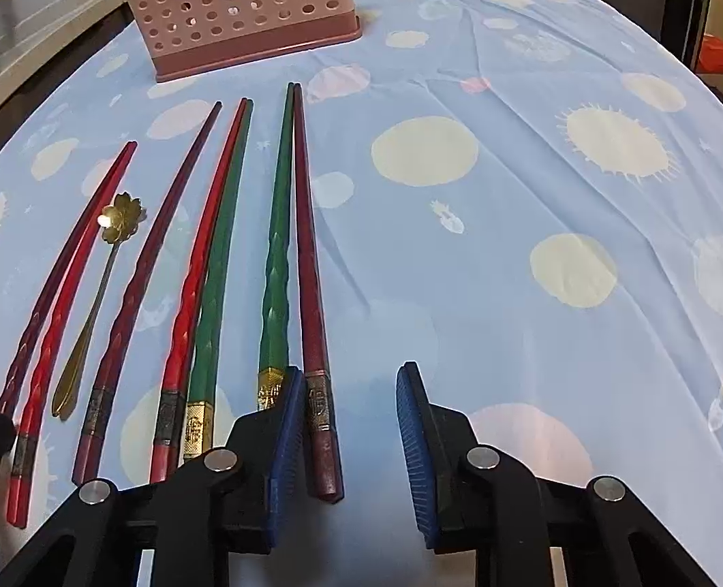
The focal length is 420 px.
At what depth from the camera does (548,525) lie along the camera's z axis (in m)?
0.06

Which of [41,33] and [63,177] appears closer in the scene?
[63,177]

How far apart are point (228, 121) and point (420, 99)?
0.381 feet

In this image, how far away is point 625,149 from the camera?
0.587 ft

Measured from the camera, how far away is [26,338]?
15.8cm

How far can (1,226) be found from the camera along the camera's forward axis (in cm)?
22.4

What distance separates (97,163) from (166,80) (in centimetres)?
11.7

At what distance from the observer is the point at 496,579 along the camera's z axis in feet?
0.16

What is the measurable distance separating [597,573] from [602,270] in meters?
0.12

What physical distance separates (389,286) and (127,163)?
0.19 meters

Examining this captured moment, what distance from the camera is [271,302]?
15.0 centimetres

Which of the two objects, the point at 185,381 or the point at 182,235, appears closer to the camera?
the point at 185,381

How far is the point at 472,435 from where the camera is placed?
87mm

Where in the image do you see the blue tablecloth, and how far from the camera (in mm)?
[589,296], 135 mm

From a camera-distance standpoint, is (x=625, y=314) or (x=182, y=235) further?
(x=182, y=235)

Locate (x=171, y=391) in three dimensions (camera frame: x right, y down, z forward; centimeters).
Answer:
(-6.5, 3.4, 13.2)

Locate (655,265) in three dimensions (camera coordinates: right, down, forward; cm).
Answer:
(11.6, -1.0, 13.7)

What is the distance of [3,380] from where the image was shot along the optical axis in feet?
0.48
